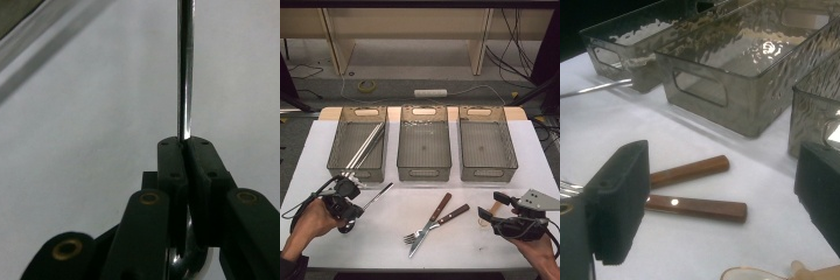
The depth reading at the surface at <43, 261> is 2.1 inches.
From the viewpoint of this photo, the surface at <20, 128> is 5.7 inches away.
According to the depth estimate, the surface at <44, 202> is 5.6 inches from the camera.
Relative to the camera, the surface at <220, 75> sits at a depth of 5.6 inches.
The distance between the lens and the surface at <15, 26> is 5.6 inches.
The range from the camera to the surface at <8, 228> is 5.6 inches.
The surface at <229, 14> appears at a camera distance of 5.6 inches.
